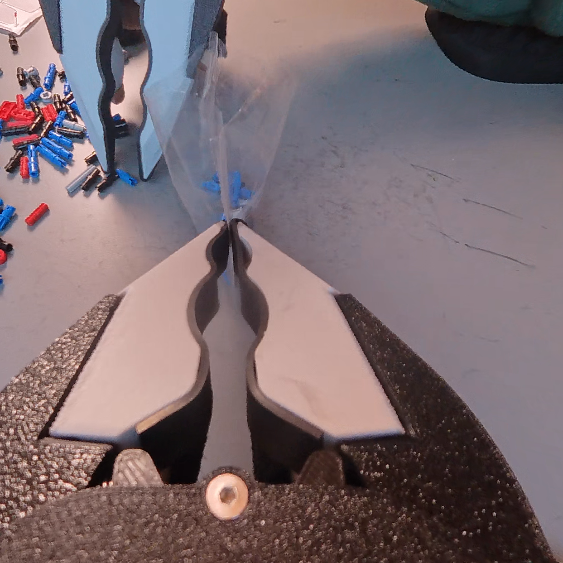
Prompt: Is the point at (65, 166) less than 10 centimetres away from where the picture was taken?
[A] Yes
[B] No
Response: [B]

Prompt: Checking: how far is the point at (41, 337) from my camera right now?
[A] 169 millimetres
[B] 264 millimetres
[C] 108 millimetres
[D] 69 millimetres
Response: [A]

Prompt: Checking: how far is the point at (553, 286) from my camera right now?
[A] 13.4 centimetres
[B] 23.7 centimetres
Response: [B]

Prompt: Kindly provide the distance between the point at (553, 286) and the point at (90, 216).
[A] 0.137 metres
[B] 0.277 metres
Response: [B]

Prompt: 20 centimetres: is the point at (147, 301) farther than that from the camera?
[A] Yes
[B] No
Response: [B]

